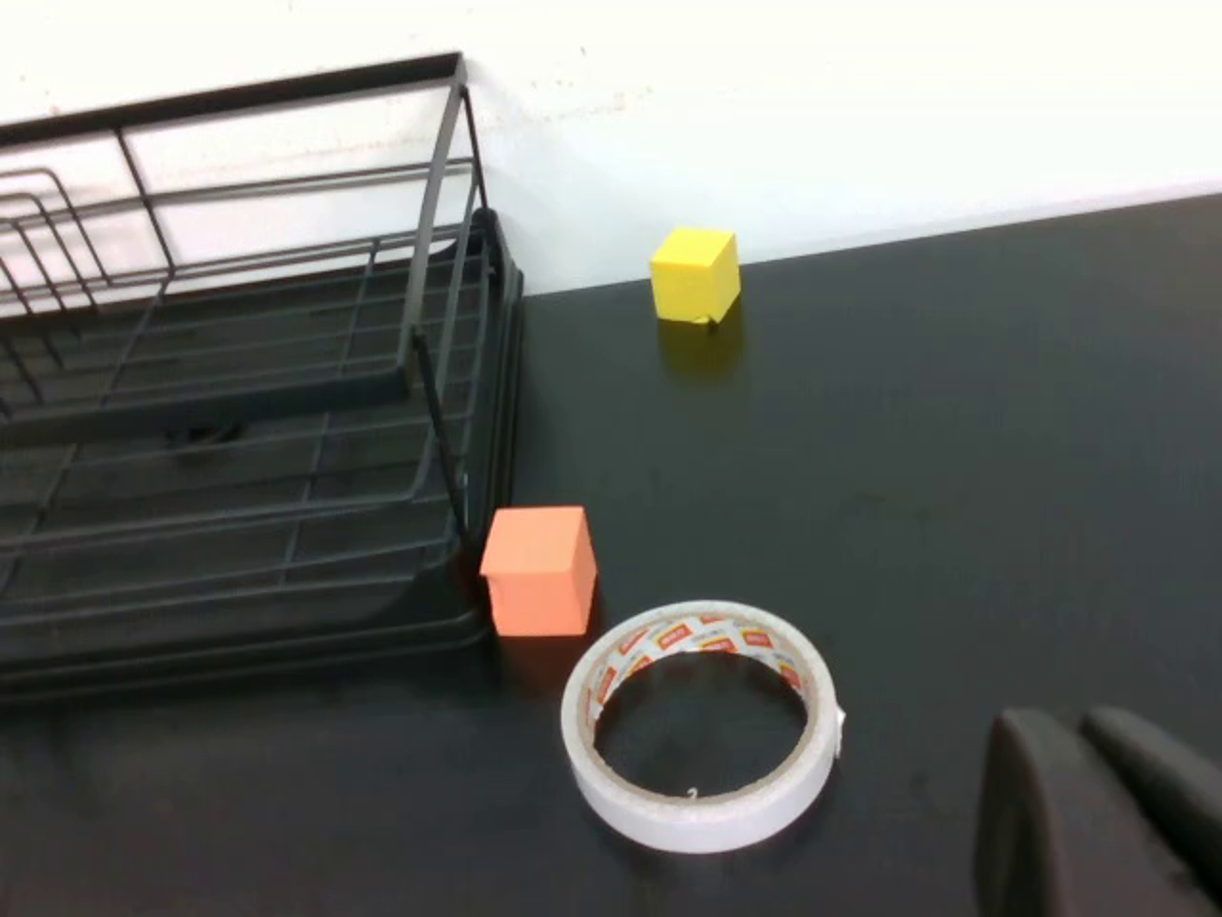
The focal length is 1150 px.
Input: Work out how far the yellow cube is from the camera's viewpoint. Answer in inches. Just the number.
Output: 24
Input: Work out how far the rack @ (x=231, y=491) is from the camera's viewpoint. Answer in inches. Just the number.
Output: 22
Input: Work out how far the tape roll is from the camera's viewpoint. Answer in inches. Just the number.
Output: 15
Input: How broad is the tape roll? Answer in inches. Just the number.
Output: 4
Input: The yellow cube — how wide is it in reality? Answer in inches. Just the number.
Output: 2
